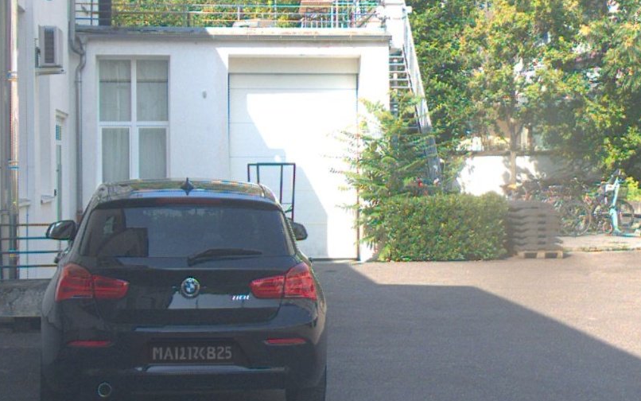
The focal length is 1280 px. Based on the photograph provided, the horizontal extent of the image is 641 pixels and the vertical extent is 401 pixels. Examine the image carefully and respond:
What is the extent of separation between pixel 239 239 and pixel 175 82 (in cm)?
1575

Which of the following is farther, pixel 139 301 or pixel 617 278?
pixel 617 278

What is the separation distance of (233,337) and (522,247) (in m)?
15.5

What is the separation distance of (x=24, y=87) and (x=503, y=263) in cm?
819

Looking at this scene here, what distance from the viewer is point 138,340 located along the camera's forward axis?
292 inches

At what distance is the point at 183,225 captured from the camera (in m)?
7.85

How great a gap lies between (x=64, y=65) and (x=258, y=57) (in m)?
3.94

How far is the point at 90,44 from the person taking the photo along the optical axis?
2316cm

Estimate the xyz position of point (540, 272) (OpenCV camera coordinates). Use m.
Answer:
(3.34, 1.04, 19.39)

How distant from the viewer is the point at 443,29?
34879mm

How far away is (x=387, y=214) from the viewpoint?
2226 cm

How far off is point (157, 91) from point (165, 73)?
0.36 meters

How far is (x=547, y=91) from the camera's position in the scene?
1186 inches

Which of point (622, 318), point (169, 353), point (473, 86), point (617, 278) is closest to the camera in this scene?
point (169, 353)

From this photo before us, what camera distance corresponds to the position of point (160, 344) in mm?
7421

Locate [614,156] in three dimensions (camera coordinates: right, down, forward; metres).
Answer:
(7.25, -1.03, 31.30)

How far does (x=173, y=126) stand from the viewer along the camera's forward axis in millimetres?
23355

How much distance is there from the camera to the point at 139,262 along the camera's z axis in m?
7.46

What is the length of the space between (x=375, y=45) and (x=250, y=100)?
8.42ft

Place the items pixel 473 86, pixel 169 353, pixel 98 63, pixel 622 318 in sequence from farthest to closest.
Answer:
pixel 473 86 > pixel 98 63 > pixel 622 318 > pixel 169 353

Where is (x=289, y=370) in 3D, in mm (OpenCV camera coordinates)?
(-179, 943, 7529)

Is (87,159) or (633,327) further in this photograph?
(87,159)

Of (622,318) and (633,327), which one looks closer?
(633,327)
